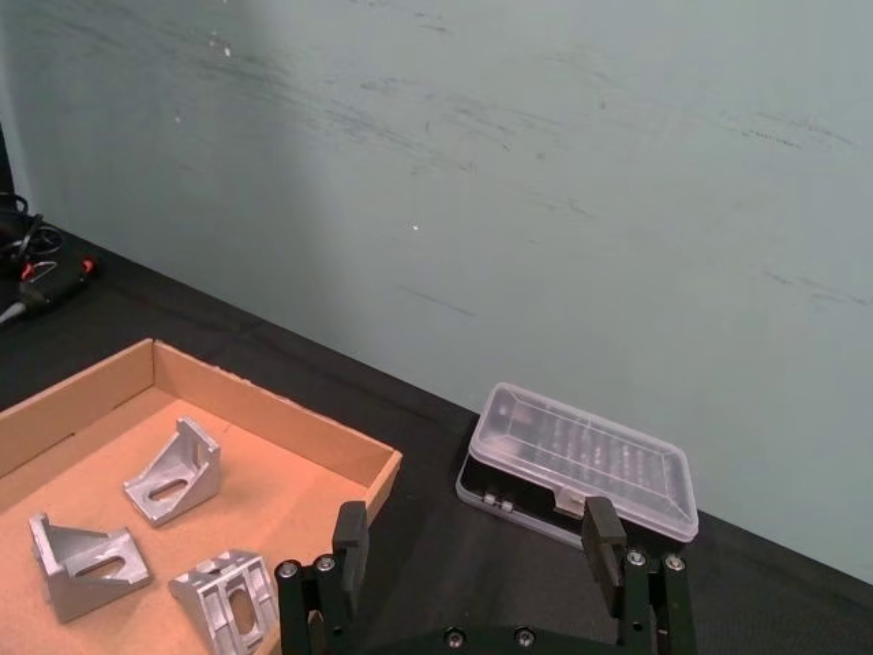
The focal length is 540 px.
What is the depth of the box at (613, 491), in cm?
34.5
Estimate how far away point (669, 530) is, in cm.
33.7
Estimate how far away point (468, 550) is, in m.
0.343
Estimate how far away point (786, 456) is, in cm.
65.4
